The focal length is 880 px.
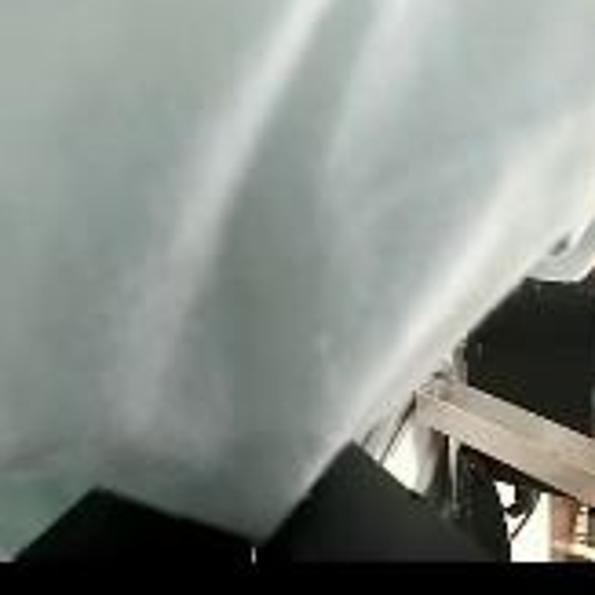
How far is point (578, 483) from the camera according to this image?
0.393 metres

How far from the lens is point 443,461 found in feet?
1.778

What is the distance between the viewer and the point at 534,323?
498 millimetres

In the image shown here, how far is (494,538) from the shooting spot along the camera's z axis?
53.6cm

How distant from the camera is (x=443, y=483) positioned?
1.805ft

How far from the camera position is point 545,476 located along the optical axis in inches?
15.86

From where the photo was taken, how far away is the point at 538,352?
1.626 feet

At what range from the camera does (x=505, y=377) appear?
19.96 inches
